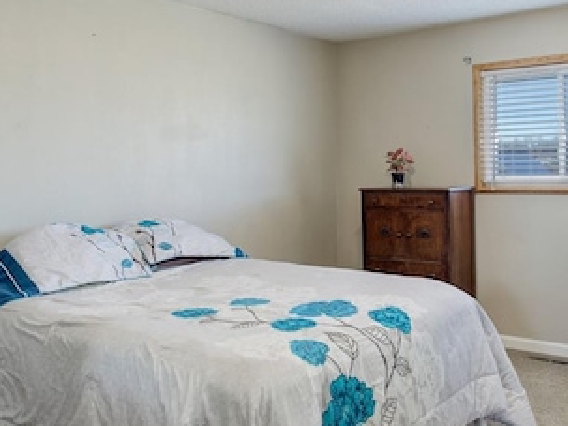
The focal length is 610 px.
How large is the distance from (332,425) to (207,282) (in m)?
1.27

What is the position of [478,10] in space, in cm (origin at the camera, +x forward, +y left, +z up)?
(398, -134, 139)

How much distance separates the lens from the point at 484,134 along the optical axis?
4.36 m

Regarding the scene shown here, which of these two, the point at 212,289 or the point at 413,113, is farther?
the point at 413,113

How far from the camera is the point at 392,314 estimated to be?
2.42 m

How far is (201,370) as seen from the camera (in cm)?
191

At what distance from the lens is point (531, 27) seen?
13.2ft

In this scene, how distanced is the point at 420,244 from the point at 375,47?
1.75 m

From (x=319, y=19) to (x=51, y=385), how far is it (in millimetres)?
3007

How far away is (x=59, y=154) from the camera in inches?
136

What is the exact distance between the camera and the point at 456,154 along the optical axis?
14.7 feet

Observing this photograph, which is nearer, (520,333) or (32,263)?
(32,263)

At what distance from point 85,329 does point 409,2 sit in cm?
278

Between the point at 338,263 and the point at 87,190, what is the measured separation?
7.77 feet

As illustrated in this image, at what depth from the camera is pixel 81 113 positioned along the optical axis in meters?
3.54

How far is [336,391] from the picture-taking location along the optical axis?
1982 millimetres

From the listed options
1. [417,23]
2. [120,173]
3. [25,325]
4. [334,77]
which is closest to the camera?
[25,325]

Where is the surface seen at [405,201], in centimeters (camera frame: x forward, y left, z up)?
(423, -87, 8)

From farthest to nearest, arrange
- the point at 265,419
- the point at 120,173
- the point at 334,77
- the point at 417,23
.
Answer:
the point at 334,77
the point at 417,23
the point at 120,173
the point at 265,419

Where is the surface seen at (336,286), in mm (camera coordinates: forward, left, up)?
(2866, -254, -338)

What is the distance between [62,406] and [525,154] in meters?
3.31

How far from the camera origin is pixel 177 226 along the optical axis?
144 inches

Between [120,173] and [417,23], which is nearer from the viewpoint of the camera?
[120,173]
